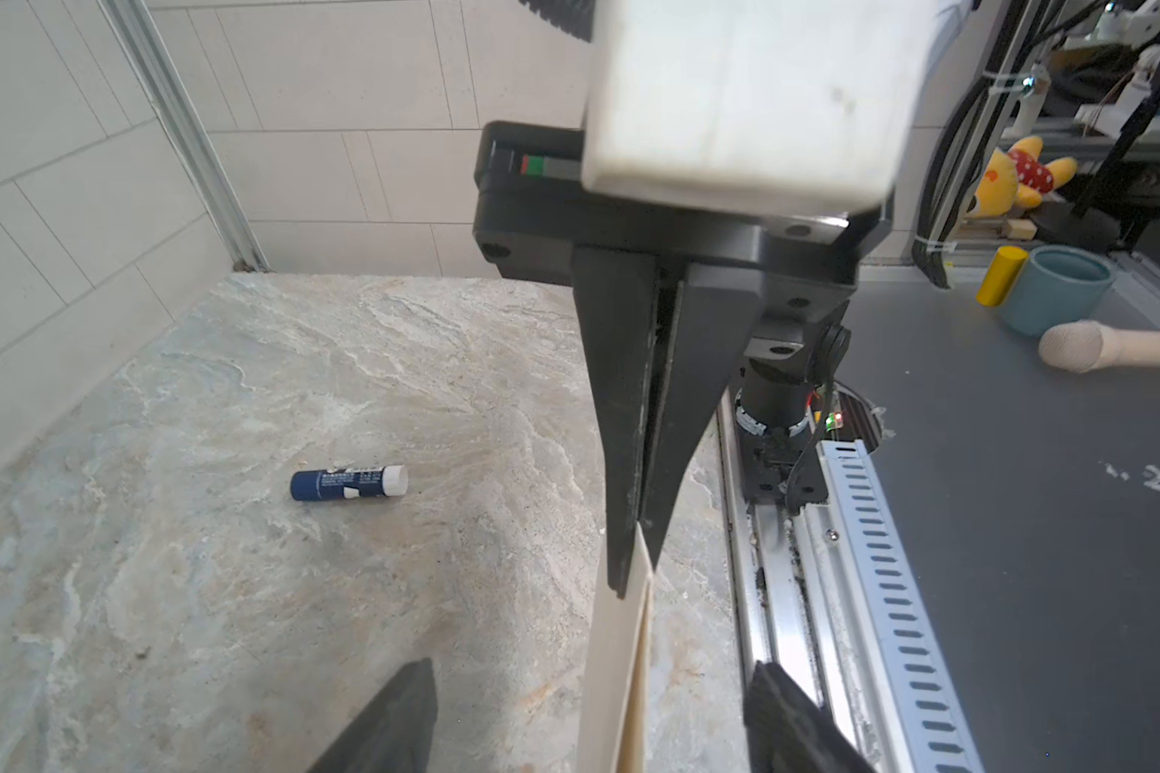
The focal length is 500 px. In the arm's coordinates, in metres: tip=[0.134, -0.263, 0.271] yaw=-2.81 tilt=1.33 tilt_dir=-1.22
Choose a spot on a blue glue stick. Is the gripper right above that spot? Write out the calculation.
Blue glue stick: pixel (348, 482)
Going straight down, the gripper lands: below the picture
Offset right in the picture ≈ -0.226 m
Offset up in the picture ≈ 0.260 m
Picture right, in the arm's axes = (cos(yaw), sin(yaw)) = (cos(-2.81), sin(-2.81)) = (-0.946, -0.326)
Picture up, in the arm's axes = (-sin(yaw), cos(yaw)) = (0.326, -0.946)
Move = offset right × picture right + offset up × picture up = -0.226 × (-0.946, -0.326) + 0.260 × (0.326, -0.946) = (0.299, -0.172) m
Target = tip + move = (0.134, -0.263) + (0.299, -0.172) = (0.433, -0.435) m
Distance to move = √(0.299² + (-0.172)²) = 0.345 m
Lined up (within 0.02 m)? 0.345 ≥ 0.02, so no
